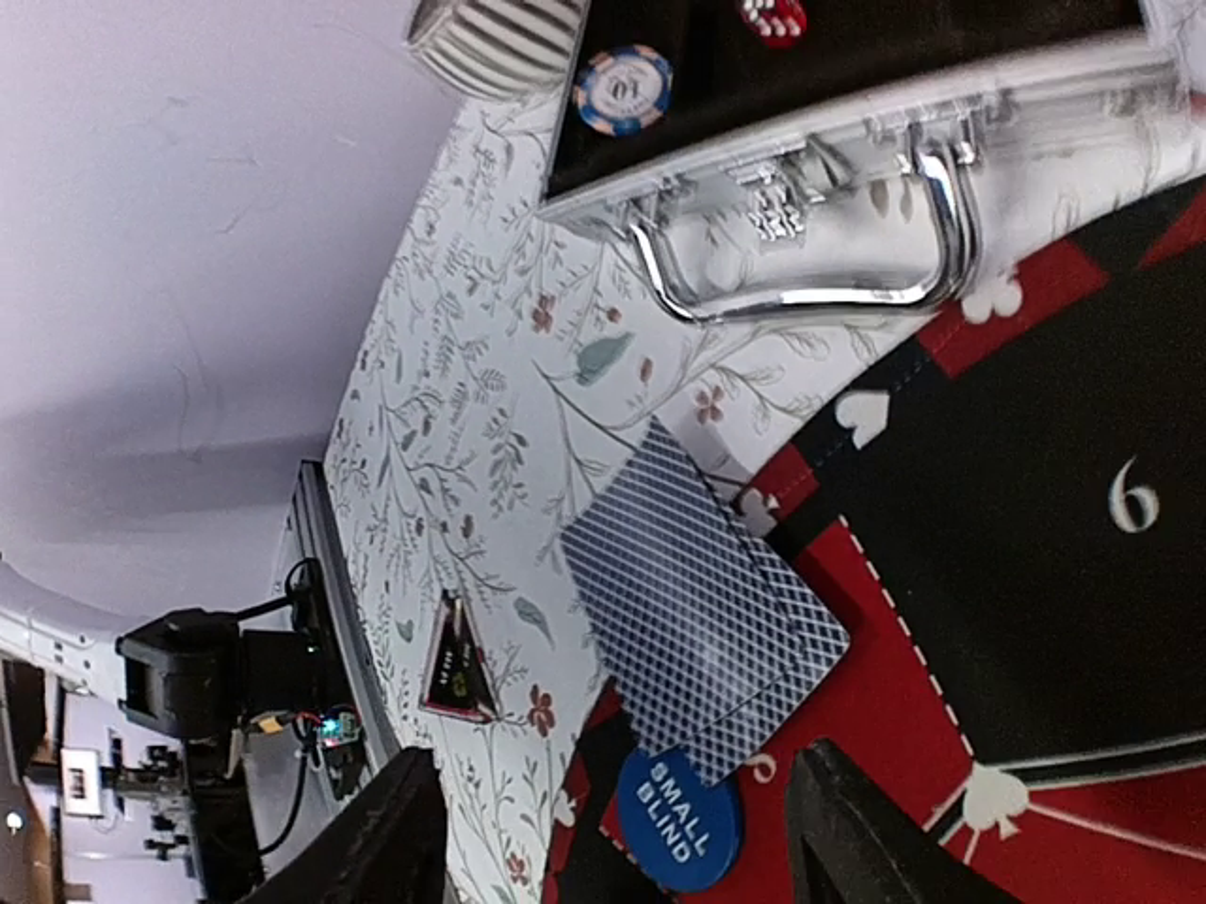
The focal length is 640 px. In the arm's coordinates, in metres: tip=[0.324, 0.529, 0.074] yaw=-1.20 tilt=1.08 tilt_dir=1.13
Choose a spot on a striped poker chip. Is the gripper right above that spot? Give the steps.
Striped poker chip: at (622, 93)
Where the gripper would land: (843, 713)
Error right in the picture ≈ -0.046 m
Error up in the picture ≈ 0.204 m
Picture right, in the arm's axes = (cos(yaw), sin(yaw)) = (cos(-1.20), sin(-1.20)) = (0.362, -0.932)
Picture up, in the arm's axes = (-sin(yaw), cos(yaw)) = (0.932, 0.362)
Move = error right × picture right + error up × picture up = -0.046 × (0.362, -0.932) + 0.204 × (0.932, 0.362) = (0.173, 0.117) m
New position = tip + move = (0.324, 0.529) + (0.173, 0.117) = (0.497, 0.646) m
Distance to move = √(0.173² + 0.117²) = 0.209 m
Lined up (within 0.02 m)? 0.209 ≥ 0.02, so no
